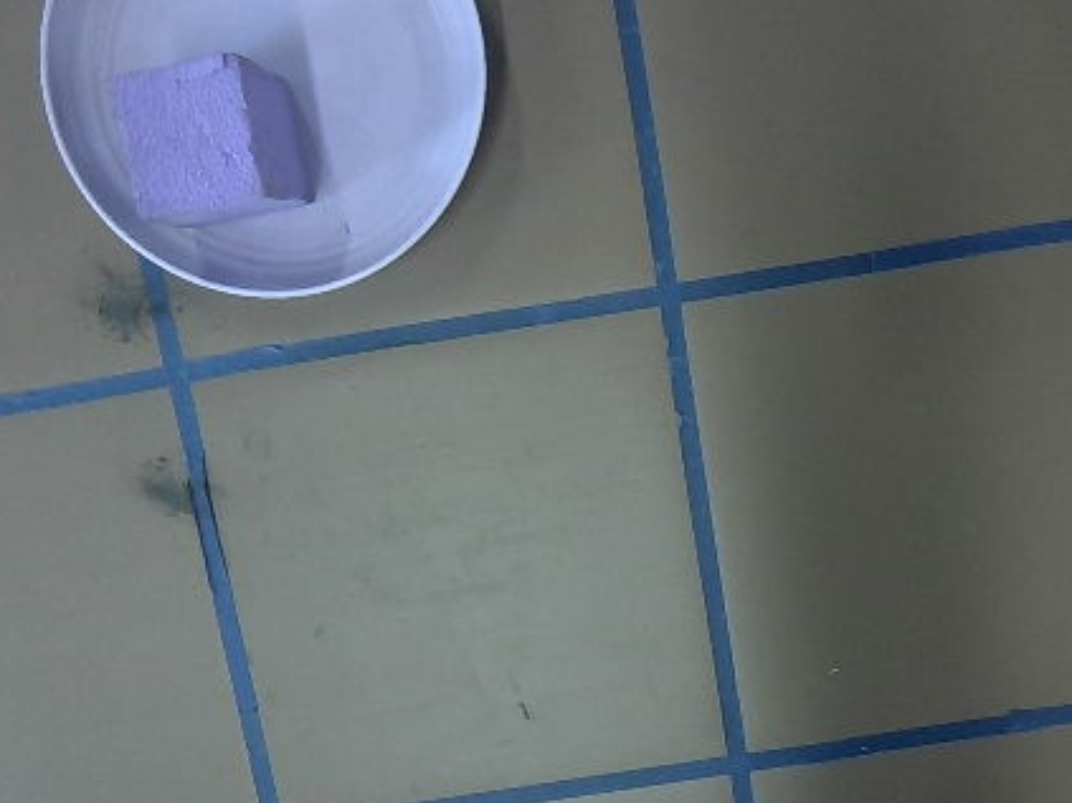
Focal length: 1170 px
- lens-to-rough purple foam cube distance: 48.5 centimetres
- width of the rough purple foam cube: 7.6 centimetres
